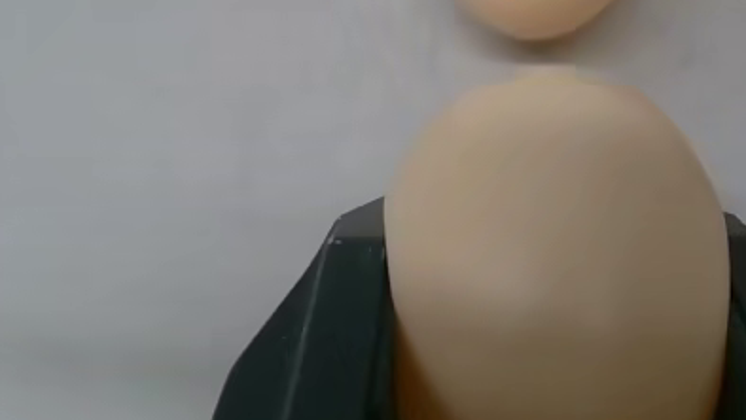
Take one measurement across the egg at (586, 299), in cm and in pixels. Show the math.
Real size: about 3.1 cm
Opposite edges: (396, 313), (727, 289)
Size in pixels = sqrt((727 - 396)^2 + (313 - 289)^2) = 332 px
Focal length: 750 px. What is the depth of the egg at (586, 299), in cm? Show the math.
Distance from the camera = focal length * real size / size in pixels = 750 * 3.1 / 332 = 7.0 cm
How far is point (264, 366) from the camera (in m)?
0.064
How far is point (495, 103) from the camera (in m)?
0.074
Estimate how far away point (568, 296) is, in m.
0.065
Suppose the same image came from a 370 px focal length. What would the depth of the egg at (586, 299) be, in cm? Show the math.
Distance from the camera = focal length * real size / size in pixels = 370 * 3.1 / 332 = 3.5 cm
